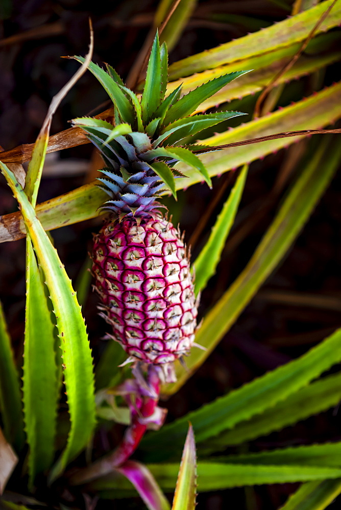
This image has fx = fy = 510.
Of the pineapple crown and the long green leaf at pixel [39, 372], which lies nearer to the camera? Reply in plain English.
Of the two, the pineapple crown and the long green leaf at pixel [39, 372], the one nearest the camera is the pineapple crown.

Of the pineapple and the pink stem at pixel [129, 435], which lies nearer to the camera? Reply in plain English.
Of the two, the pineapple and the pink stem at pixel [129, 435], the one nearest the camera is the pineapple.

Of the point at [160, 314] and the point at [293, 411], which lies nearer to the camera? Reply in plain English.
Of the two, the point at [160, 314] and the point at [293, 411], the one nearest the camera is the point at [160, 314].

